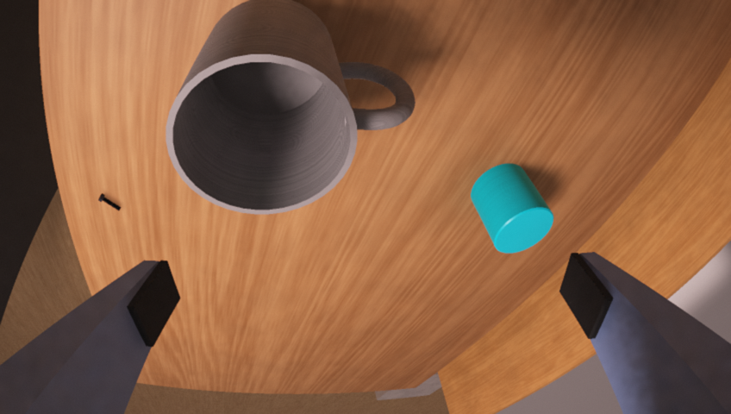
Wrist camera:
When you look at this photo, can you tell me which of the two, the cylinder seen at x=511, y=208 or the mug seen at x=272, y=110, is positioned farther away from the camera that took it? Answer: Farther: the cylinder
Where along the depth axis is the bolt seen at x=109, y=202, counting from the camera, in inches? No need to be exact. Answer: Maybe 10 in.
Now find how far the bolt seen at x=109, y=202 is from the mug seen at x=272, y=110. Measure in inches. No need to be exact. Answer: approx 7 in
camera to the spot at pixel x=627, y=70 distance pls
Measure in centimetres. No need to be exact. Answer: About 26 cm from the camera.
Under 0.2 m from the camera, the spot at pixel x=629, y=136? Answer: No
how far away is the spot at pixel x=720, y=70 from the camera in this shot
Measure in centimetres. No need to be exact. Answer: Depth: 27 cm.
